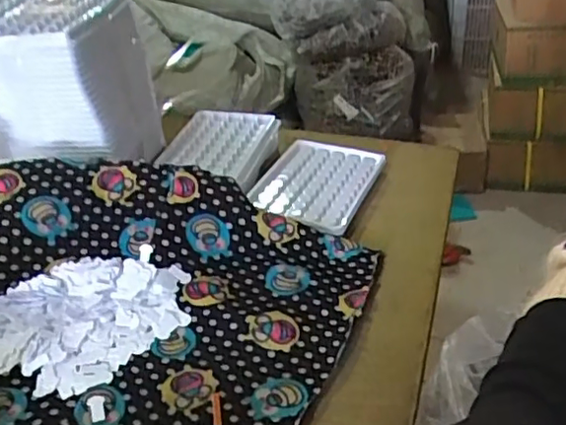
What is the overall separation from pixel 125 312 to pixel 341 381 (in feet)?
0.51

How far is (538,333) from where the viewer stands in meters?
0.30

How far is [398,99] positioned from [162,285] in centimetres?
137.4

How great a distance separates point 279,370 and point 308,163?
249mm

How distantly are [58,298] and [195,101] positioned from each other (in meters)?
1.35

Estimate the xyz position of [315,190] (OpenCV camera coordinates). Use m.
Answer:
(0.029, -0.020, 0.540)

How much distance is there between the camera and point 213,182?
0.47m

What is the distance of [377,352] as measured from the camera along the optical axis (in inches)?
15.57

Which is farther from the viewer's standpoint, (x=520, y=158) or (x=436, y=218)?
(x=520, y=158)

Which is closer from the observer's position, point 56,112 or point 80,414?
point 80,414

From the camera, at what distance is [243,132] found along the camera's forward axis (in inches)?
23.48

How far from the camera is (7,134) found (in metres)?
0.51

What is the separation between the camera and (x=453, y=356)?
3.335ft

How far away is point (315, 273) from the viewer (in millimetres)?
448

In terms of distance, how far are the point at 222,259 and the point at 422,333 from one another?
15.4 centimetres

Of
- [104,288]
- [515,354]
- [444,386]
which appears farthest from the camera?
[444,386]

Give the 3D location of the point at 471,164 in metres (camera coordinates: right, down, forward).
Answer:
(0.563, -0.144, 1.754)

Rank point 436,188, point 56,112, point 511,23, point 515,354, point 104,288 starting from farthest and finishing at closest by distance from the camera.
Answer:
point 511,23 → point 436,188 → point 56,112 → point 104,288 → point 515,354

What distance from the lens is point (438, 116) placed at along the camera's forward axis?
1981 mm

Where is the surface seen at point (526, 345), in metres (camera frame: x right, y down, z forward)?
(0.119, 0.065, 0.291)

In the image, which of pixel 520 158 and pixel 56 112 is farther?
pixel 520 158

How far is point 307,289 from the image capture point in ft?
1.42

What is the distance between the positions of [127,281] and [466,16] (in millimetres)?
2560
